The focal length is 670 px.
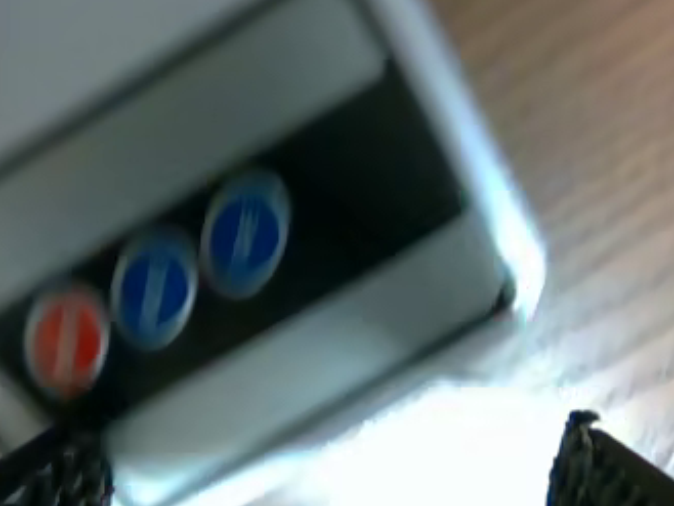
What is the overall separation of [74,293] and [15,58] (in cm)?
3.0

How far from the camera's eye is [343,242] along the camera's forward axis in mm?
90

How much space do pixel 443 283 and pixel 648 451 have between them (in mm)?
64

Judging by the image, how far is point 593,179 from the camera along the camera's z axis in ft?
0.365

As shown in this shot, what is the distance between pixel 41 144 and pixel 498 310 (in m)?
0.066

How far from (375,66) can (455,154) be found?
0.016 m

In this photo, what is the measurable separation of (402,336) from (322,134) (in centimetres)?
3.2

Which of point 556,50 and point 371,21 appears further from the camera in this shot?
point 556,50

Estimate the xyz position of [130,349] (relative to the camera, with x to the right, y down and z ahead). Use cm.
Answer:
(-2.8, 1.3, 9.1)

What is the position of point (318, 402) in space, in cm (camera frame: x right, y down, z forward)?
(-0.3, 2.2, 9.9)

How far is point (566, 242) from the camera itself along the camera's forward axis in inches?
4.49

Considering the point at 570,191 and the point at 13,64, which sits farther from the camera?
the point at 570,191

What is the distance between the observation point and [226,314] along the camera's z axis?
0.301 ft

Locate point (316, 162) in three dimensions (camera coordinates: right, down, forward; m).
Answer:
(-0.003, -0.012, 0.086)

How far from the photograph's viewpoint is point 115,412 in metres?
0.095

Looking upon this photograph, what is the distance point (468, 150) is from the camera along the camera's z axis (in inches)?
3.51

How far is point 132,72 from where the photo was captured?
0.258ft

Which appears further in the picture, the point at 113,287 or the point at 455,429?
the point at 455,429

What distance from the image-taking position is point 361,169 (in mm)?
87

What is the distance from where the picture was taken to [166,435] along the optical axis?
0.319 ft

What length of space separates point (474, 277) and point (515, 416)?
3.9 cm
